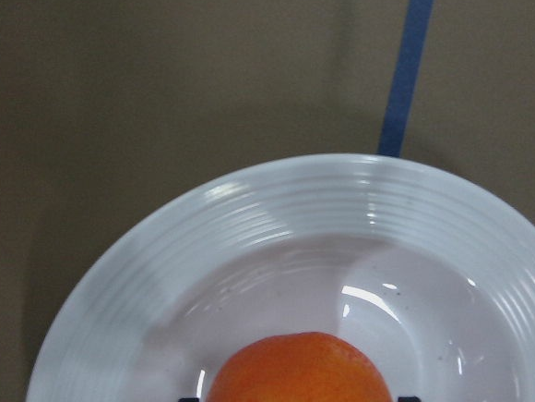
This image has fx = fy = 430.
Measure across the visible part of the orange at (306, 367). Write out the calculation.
Actual size ≈ 5.5 cm
Opposite edges: (222, 367), (374, 367)
Apparent size = 374 - 222 = 152 px
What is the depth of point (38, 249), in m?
0.171
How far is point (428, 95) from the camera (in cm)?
17.8
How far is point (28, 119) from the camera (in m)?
0.163
